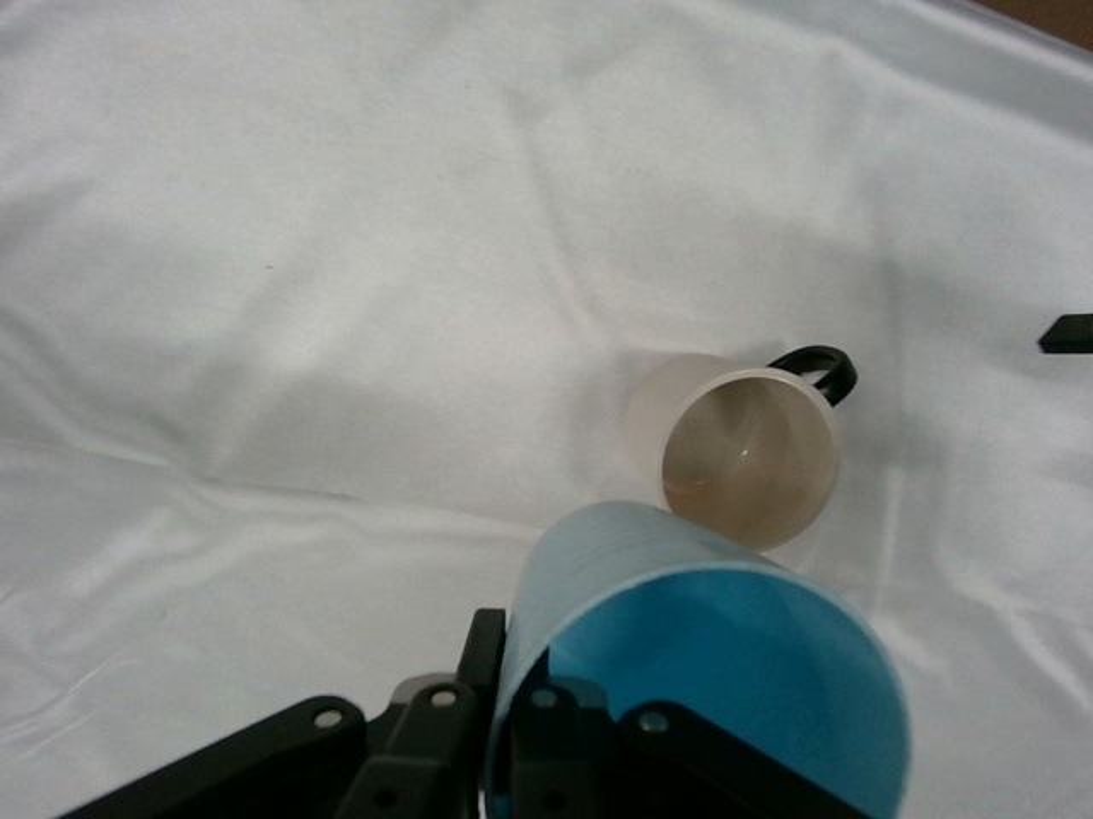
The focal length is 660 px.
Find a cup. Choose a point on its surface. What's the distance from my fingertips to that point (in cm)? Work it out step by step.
Where the fingertips would meet: pixel (510, 667), depth ≈ 16.4 cm
Cup: pixel (738, 447), depth ≈ 39.1 cm
Forward = object depth - fingertip depth = 39.1 - 16.4 = 22.7 cm
Right of the fingertips ≈ 12.1 cm
Down from the fingertips ≈ -4.4 cm
Straight-line distance = √(forward² + right² + down²) = √(22.7² + 12.1² + (-4.4)²) = 26.1 cm
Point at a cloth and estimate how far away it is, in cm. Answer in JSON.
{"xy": [350, 265], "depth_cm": 35.3}
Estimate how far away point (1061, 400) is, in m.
0.416
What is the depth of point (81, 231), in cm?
33.4
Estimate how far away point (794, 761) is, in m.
0.150
